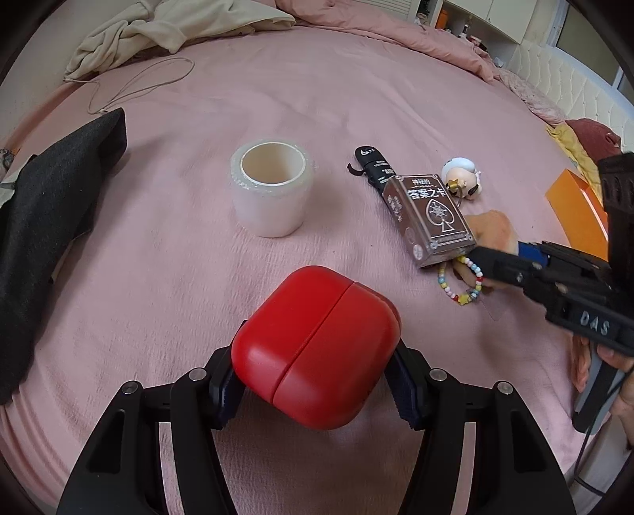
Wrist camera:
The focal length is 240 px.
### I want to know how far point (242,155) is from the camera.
The camera is 114 mm from point (242,155).

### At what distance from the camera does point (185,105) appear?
I'd say 210 mm.

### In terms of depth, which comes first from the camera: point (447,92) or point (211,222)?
It looks like point (211,222) is nearer.

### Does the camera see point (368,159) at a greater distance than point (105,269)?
yep

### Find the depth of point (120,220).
Looks like 129 mm.

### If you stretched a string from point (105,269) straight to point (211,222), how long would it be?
79 mm or so.

